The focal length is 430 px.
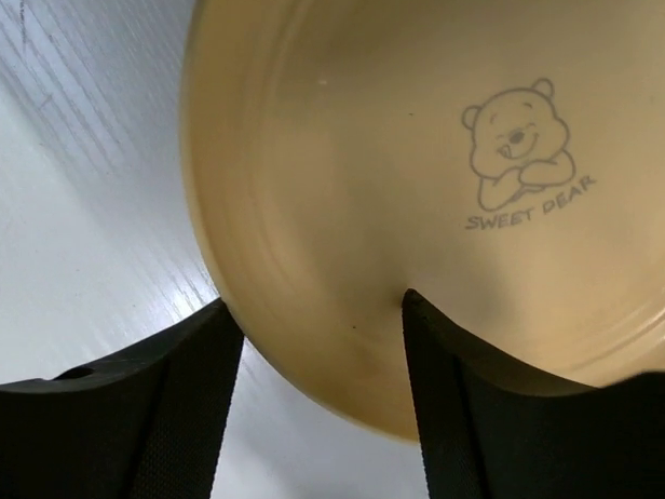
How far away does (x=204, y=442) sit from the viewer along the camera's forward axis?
0.343 feet

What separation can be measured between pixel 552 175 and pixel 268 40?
95 millimetres

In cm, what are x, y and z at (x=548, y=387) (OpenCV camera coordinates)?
(3.4, 2.2, 6.6)

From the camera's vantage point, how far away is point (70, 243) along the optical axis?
0.478 ft

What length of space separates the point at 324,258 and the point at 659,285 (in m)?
0.118

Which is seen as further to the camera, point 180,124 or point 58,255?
point 58,255

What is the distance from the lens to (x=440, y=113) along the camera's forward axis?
12.5 cm

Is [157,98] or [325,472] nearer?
[157,98]

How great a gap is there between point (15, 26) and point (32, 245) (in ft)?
0.224

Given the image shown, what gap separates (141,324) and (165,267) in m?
0.025

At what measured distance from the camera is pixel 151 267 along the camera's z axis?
14.9 cm

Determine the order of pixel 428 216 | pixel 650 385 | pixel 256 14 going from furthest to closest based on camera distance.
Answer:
pixel 428 216 > pixel 256 14 > pixel 650 385

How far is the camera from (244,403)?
16.9cm

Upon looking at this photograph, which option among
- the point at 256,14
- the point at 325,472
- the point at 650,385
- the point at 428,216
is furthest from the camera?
the point at 325,472

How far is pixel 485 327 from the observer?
148 millimetres

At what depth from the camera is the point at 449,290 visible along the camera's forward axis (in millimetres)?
143

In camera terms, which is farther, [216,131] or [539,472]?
[216,131]

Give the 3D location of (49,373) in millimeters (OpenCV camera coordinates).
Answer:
(-108, 47, 162)

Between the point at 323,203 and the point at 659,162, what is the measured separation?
10.9 cm

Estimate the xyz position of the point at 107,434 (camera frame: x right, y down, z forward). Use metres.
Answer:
(-0.033, 0.027, 0.062)

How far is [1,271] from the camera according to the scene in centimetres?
14.8

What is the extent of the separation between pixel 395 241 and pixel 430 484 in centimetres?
6.9

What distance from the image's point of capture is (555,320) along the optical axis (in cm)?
14.7
